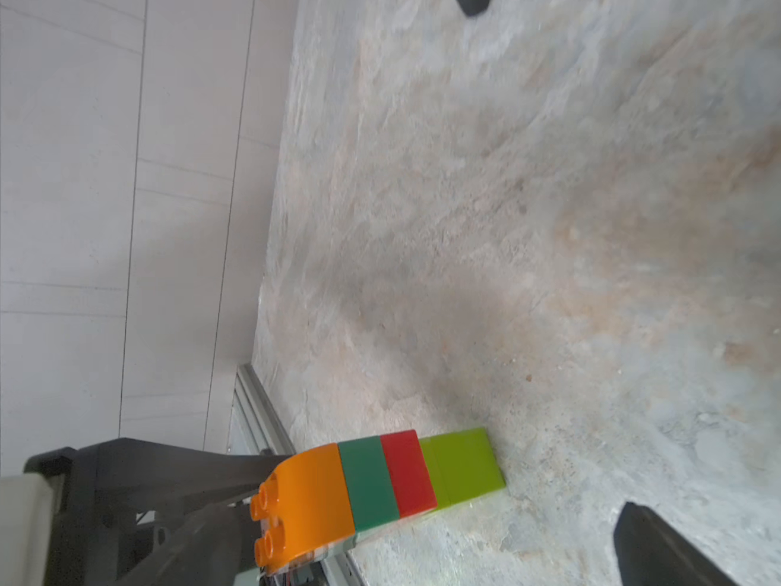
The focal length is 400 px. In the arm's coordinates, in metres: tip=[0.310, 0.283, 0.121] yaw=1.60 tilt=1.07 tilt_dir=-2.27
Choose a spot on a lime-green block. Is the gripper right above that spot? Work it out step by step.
Lime-green block: pixel (462, 466)
Going straight down, the gripper lands at: (643, 458)
Error right in the image ~ -0.080 m
Error up in the image ~ -0.015 m
Image right, in the arm's axes = (cos(yaw), sin(yaw)) = (cos(1.60), sin(1.60)) = (-0.029, 1.000)
Image up, in the arm's axes = (-sin(yaw), cos(yaw)) = (-1.000, -0.029)
Move = error right * image right + error up * image up = -0.080 * (-0.029, 1.000) + (-0.015) * (-1.000, -0.029) = (0.017, -0.080) m
Target = tip + move = (0.310, 0.283) + (0.017, -0.080) = (0.327, 0.203) m
Length of the move = sqrt(0.017**2 + (-0.080)**2) = 0.082 m
Lined up (within 0.02 m)? 0.082 >= 0.02, so no
